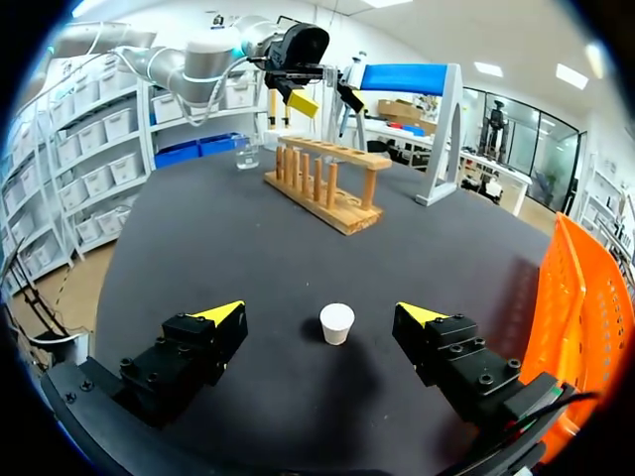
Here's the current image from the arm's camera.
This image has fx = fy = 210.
The camera sees the stopper at x=336, y=324 at a depth of 11.7 centimetres.
The distance of point x=160, y=222 from the stopper at x=336, y=324 is about 31.0 centimetres.
The distance of point x=248, y=334 from point x=268, y=381 is about 4.0 centimetres.
The range from the camera to point x=360, y=101 is 26.4 centimetres.
